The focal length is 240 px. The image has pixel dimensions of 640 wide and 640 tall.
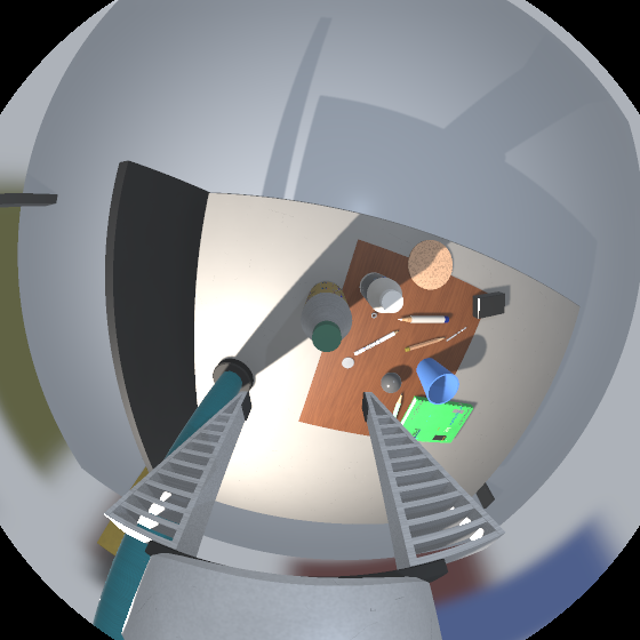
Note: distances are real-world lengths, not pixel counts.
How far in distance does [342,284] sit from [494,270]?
0.337 m

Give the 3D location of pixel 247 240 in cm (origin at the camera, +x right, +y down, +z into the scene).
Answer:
(-13.3, -14.6, 40.4)

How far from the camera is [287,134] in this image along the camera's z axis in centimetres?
103.4

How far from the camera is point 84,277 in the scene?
4.203 feet

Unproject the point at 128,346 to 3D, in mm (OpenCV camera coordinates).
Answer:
(-296, 42, 281)

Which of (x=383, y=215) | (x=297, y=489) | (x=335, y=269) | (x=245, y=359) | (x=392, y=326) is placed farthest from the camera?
(x=383, y=215)

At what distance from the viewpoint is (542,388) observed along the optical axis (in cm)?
49.5

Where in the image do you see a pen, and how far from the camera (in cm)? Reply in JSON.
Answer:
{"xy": [375, 343], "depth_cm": 44.7}

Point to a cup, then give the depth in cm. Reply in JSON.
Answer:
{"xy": [439, 388], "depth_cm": 42.9}

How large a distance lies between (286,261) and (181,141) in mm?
1457

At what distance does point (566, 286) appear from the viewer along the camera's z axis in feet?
3.971

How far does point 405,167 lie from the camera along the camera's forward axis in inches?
42.34

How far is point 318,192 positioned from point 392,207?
1.347ft

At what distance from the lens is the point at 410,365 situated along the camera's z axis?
0.468 metres

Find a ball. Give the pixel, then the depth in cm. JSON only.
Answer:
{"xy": [391, 382], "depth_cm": 43.7}

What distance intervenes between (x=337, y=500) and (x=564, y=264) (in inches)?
89.67

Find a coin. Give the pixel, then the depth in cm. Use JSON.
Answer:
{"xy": [348, 362], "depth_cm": 46.6}

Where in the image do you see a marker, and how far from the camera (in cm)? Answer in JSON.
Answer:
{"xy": [426, 319], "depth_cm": 42.4}

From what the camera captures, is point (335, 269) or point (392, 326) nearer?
point (335, 269)

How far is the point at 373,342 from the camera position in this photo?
1.482 ft

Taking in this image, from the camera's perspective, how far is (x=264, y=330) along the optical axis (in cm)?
45.4

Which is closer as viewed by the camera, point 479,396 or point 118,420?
point 479,396

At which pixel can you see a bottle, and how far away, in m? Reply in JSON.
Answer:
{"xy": [326, 311], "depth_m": 0.265}
